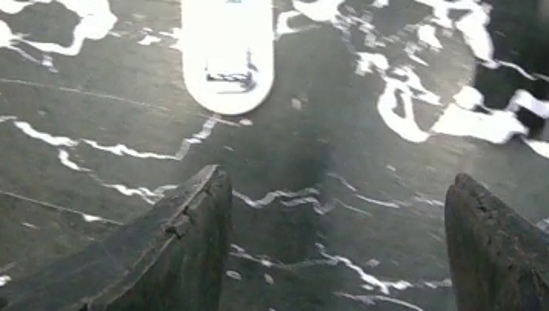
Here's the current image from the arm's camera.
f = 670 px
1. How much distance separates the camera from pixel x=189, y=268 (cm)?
11.1 cm from the camera.
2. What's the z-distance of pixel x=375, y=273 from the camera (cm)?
Roughly 23.0 cm.
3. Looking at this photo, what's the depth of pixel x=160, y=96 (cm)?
The camera is 22.3 cm from pixel x=160, y=96.
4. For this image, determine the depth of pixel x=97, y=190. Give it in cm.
About 22.6 cm.
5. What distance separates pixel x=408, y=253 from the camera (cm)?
I'd estimate 22.9 cm.
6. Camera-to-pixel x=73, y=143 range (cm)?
Pixel x=73, y=143 sits about 22.4 cm away.
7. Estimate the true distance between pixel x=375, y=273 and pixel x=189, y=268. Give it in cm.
Close to 13.1 cm.
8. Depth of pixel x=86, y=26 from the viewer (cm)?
It's about 22.1 cm away.
